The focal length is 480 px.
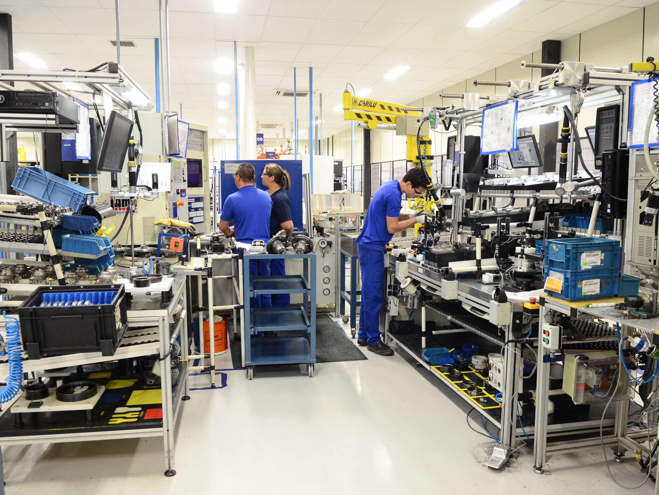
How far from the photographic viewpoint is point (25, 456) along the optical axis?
2.62m

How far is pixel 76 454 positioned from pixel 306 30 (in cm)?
518

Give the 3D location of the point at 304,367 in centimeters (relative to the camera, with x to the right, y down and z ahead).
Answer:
(-21, 98, 392)

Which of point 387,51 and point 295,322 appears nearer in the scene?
point 295,322

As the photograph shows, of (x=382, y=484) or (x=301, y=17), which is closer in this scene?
(x=382, y=484)

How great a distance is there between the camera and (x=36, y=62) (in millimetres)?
7498

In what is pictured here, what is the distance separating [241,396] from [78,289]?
1547 mm

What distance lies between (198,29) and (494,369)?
5234 mm

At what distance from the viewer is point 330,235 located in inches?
214

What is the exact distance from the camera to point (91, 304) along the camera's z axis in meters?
2.14

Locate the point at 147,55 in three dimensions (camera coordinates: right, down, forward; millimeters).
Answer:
(-2677, -2811, 7058)

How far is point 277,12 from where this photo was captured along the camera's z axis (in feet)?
17.4

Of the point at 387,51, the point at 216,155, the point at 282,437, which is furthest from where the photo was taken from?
the point at 216,155

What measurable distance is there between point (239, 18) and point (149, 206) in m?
2.69

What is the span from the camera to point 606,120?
9.43 ft

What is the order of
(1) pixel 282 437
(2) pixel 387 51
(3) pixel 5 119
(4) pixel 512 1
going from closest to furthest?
(3) pixel 5 119
(1) pixel 282 437
(4) pixel 512 1
(2) pixel 387 51

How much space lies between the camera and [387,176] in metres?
12.7

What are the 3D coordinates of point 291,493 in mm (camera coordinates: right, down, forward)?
(-186, 1197, 2338)

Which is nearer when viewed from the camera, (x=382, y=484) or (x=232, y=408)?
(x=382, y=484)

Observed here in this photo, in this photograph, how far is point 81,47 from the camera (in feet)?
21.9

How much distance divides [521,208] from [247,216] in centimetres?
226

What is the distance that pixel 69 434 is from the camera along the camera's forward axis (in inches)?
92.5

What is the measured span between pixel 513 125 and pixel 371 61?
4727 millimetres
